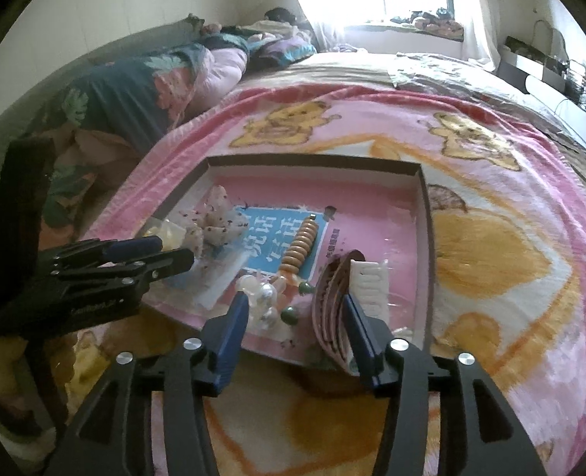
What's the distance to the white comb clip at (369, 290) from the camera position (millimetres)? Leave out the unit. 150
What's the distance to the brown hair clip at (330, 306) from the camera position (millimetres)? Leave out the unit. 148
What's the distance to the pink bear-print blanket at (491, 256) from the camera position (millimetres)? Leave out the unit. 181
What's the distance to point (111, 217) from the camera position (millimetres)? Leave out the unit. 363
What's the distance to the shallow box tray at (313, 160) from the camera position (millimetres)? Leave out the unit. 286
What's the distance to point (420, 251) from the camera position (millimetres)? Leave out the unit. 193
